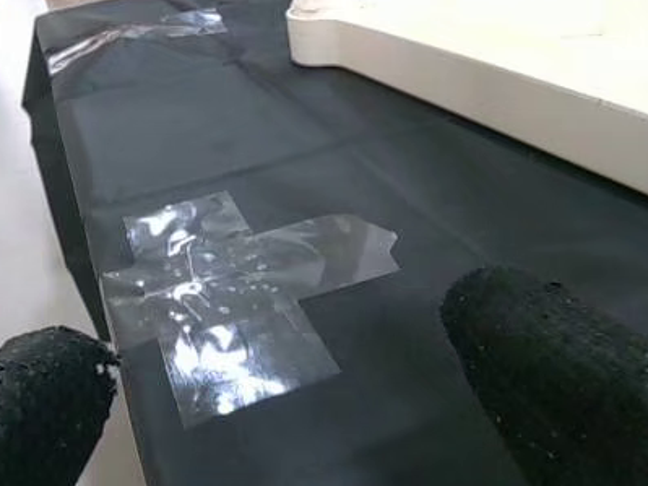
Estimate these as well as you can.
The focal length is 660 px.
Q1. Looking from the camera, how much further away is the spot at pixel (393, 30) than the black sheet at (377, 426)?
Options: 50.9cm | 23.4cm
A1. 23.4cm

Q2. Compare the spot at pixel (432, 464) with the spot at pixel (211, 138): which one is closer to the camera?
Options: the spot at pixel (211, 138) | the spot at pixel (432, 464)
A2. the spot at pixel (432, 464)

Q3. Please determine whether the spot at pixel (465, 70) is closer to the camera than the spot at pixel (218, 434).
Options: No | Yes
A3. No

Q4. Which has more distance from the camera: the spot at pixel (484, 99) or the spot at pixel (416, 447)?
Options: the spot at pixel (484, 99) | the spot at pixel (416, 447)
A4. the spot at pixel (484, 99)

